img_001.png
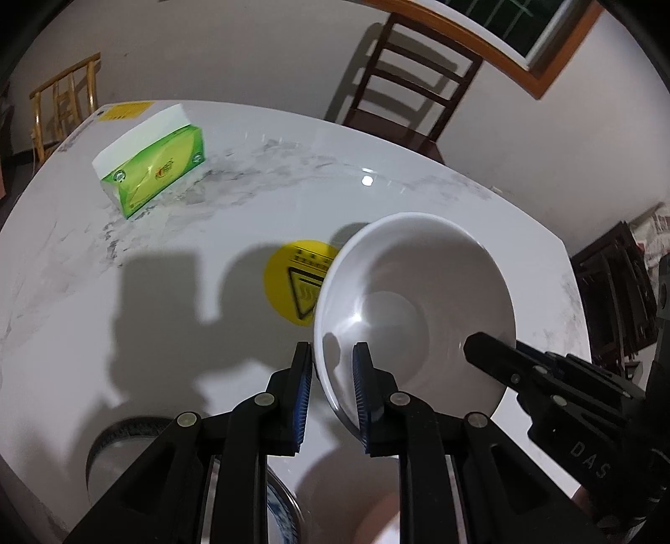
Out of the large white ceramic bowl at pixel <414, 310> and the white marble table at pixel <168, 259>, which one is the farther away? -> The white marble table
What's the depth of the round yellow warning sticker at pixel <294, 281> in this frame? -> 257 mm
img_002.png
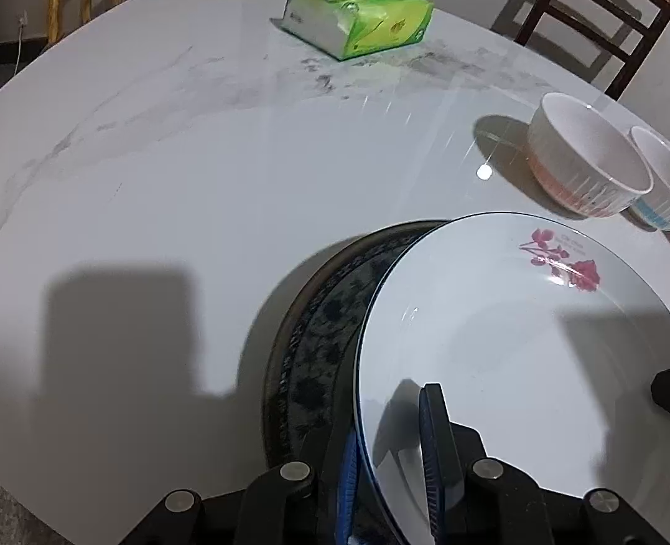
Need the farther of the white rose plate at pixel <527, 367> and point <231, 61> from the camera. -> Point <231, 61>
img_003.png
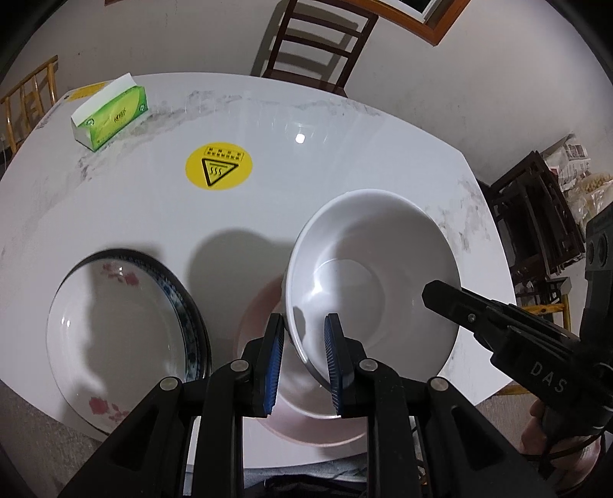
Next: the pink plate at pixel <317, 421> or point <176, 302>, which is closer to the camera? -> The pink plate at pixel <317, 421>
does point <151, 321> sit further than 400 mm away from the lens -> No
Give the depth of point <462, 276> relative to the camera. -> 368 mm
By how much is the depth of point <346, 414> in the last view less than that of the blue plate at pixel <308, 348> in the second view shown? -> 88 mm
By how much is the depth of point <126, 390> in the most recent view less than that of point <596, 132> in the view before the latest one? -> 113 mm
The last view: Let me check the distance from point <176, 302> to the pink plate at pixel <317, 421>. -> 163 mm
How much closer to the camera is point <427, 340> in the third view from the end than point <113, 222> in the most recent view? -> 63 mm
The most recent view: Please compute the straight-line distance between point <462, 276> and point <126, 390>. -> 528 mm
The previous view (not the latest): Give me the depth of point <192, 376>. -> 163 mm
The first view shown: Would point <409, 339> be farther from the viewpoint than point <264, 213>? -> No
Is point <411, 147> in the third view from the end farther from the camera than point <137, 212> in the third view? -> Yes
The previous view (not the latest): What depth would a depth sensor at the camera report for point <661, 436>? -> 116 mm
